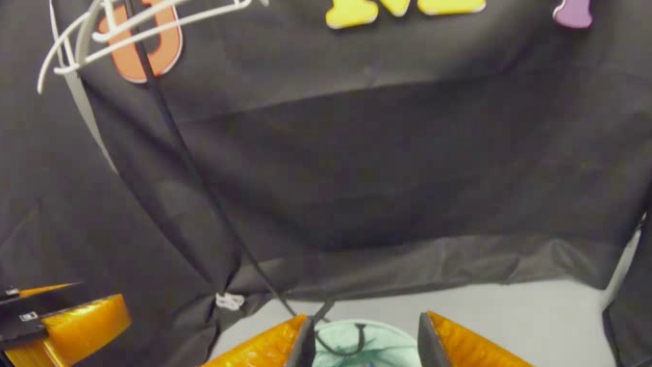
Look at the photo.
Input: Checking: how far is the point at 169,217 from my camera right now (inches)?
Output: About 33.0 in.
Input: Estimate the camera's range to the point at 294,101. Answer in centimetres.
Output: The depth is 69.2 cm.
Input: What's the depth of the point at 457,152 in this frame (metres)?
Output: Around 0.771 m.
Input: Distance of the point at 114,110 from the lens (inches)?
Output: Around 25.1 in.
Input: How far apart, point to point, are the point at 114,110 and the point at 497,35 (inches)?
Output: They're about 36.9 in apart.
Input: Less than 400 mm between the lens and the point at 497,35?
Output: no
